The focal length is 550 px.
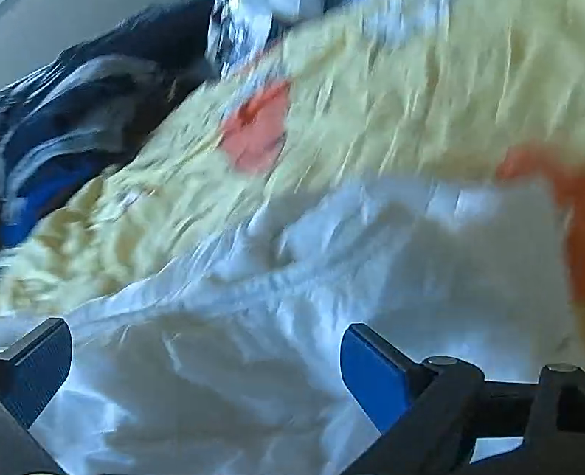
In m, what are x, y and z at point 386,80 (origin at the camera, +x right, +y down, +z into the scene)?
(0.077, -0.123, 0.423)

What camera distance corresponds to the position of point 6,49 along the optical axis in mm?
1816

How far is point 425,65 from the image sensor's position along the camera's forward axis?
401 millimetres

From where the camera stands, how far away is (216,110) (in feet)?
2.003

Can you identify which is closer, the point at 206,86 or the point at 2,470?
the point at 2,470

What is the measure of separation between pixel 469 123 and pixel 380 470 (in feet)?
0.985

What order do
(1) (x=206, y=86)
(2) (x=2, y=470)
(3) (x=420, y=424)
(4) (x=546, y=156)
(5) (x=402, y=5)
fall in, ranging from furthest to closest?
(1) (x=206, y=86), (5) (x=402, y=5), (4) (x=546, y=156), (3) (x=420, y=424), (2) (x=2, y=470)

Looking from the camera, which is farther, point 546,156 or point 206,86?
point 206,86

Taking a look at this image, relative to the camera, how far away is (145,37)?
0.841 meters

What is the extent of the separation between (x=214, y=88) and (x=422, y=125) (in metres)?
0.365

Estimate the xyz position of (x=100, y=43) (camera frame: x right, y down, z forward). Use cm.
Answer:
(-32.4, -33.4, 86.2)

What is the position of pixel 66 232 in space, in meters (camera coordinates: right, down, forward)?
(-0.262, -0.004, 0.603)

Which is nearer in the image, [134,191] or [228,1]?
[134,191]

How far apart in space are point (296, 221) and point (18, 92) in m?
0.941

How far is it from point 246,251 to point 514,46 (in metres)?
0.243

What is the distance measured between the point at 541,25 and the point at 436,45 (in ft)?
0.310

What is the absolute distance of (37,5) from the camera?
6.079 feet

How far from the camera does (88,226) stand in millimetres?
605

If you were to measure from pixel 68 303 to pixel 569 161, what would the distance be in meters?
0.433

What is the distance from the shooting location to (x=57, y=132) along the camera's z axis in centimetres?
65.0

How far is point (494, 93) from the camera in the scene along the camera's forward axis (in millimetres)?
332

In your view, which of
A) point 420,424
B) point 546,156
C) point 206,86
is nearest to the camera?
point 420,424

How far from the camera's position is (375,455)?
2.72 inches
